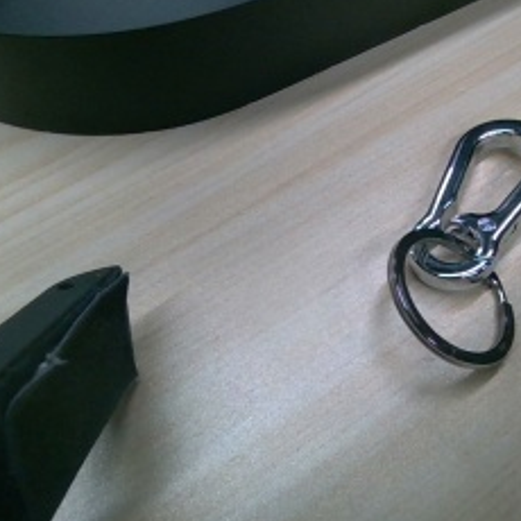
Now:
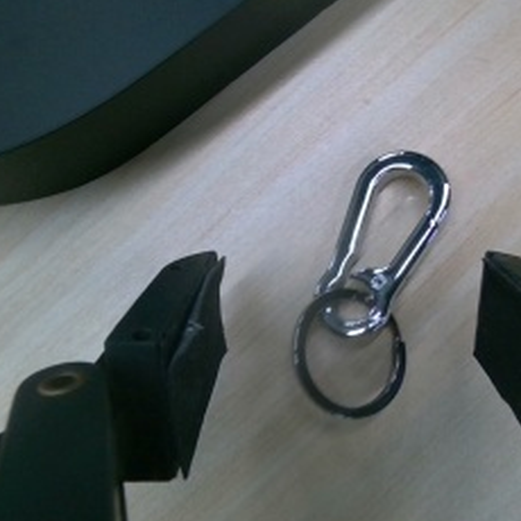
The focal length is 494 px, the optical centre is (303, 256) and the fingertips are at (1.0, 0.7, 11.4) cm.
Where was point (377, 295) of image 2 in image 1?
[483, 237]
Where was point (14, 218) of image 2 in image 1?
[101, 148]
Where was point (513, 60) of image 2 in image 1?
out of view
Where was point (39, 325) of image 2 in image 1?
[96, 245]
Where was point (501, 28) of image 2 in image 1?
out of view
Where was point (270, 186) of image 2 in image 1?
[364, 148]
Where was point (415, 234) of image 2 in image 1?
out of view
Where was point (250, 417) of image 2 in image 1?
[322, 370]
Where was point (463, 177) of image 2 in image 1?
out of view
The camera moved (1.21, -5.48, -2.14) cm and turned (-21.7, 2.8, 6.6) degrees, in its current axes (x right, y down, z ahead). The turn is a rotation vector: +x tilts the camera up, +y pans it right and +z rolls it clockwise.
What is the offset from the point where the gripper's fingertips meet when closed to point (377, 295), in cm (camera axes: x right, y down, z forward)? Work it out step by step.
Same point in image 1: (483, 237)
Lens distortion: small
Without the rotation = (483, 237) rotated by (21.7, -2.8, -6.6) degrees = (457, 18)
Parallax in y = 18 - 295 = -277 px
Pixels from centre = 18 - 256 = -238 px
Depth = (focal length * move down - pixels from centre * move ahead) / parallax = (494 * (-5.48) - (-238) * (-2.14)) / (-277) = (-2707.12 - 509.32) / (-277) = -3216.44 / (-277) = 11.6 cm
Right of the camera = (x - centre x) * depth / focal length = (377 - 303) * 11.6 / 494 = 1.7 cm
Down from the camera = (y - centre y) * depth / focal length = (295 - 256) * 11.6 / 494 = 0.9 cm
From the fingertips = (right, down, depth) - fingertips = (1.7, 0.9, 11.6) - (1.0, 0.7, 11.4) = (0.7, 0.2, 0.2) cm
Would closing now pinch that exact spot? yes
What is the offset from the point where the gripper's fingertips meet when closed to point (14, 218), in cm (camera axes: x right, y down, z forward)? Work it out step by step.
Same point in image 1: (101, 148)
Lens distortion: small
Without the rotation = (101, 148) rotated by (21.7, -2.8, -6.6) degrees = (9, -50)
Parallax in y = -50 - 218 = -268 px
Pixels from centre = -50 - 256 = -306 px
Depth = (focal length * move down - pixels from centre * move ahead) / parallax = (494 * (-5.48) - (-306) * (-2.14)) / (-268) = (-2707.12 - 654.84) / (-268) = -3361.96 / (-268) = 12.5 cm
Right of the camera = (x - centre x) * depth / focal length = (14 - 303) * 12.5 / 494 = -7.3 cm
Down from the camera = (y - centre y) * depth / focal length = (218 - 256) * 12.5 / 494 = -1.0 cm
From the fingertips = (right, down, depth) - fingertips = (-7.3, -1.0, 12.5) - (1.0, 0.7, 11.4) = (-8.3, -1.7, 1.1) cm
Would closing now pinch that exact spot? no
